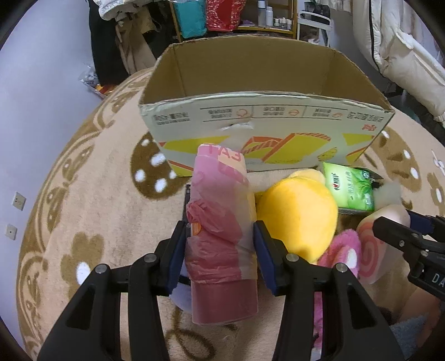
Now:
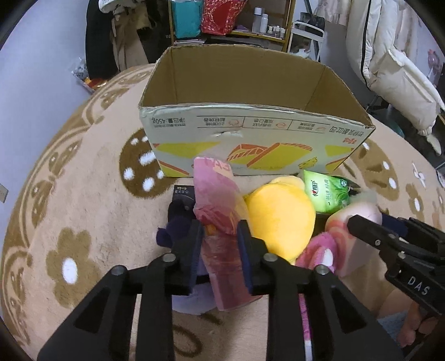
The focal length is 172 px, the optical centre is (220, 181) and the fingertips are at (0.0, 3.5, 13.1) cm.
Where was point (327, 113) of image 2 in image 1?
[342, 97]
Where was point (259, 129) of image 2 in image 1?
[271, 119]
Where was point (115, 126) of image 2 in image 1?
[125, 128]
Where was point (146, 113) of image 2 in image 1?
[147, 110]
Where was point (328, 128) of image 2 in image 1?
[345, 114]
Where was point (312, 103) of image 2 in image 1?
[325, 88]
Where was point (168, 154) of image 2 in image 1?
[175, 152]
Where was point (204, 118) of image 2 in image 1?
[209, 110]
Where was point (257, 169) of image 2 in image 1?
[273, 163]
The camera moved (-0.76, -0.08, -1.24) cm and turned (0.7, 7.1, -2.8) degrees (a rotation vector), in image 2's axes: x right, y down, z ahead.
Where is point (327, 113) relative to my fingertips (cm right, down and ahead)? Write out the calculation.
In image 1: (342, 97)
Lens distortion: too large to triangulate
Depth ~ 21.5 cm
Right of the camera ~ 16.8 cm
Down from the camera ~ -10.7 cm
Offset = (right, down, depth) - fingertips = (16.8, -10.7, 21.5) - (0.0, 3.5, 13.1) = (16.8, -14.2, 8.4) cm
Between the fingers? no
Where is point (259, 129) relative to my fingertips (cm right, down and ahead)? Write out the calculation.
In image 1: (271, 119)
Lens distortion: small
Corrected for the turn = (271, 119) rotated by (-0.7, -7.1, 2.8) degrees = (251, 125)
Shift in x = 251 - 259 = -8 px, too small to triangulate
Depth ~ 14.3 cm
Right of the camera ~ 3.5 cm
Down from the camera ~ -4.5 cm
Offset = (right, down, depth) - fingertips = (3.5, -4.5, 14.3) - (0.0, 3.5, 13.1) = (3.5, -8.0, 1.2) cm
Between the fingers? no
